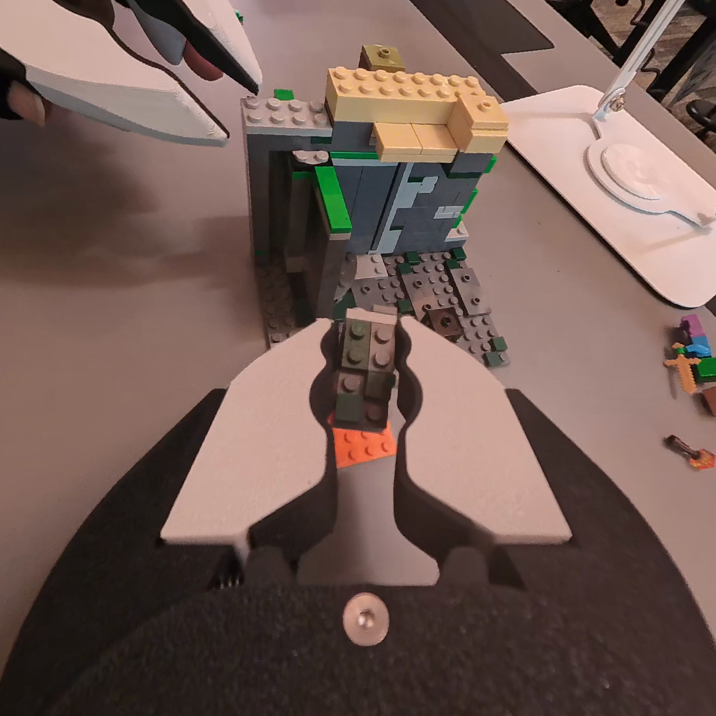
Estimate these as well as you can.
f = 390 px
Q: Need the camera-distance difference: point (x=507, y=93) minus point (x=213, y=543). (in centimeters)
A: 28.1 centimeters
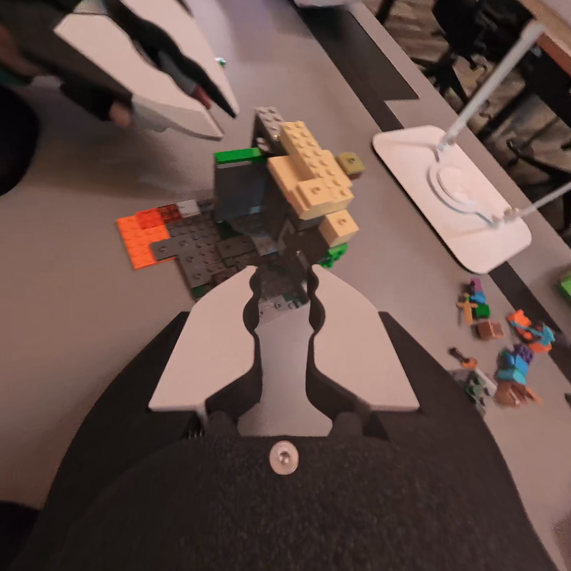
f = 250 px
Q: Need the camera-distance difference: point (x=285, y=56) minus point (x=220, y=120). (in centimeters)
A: 8.4 centimeters
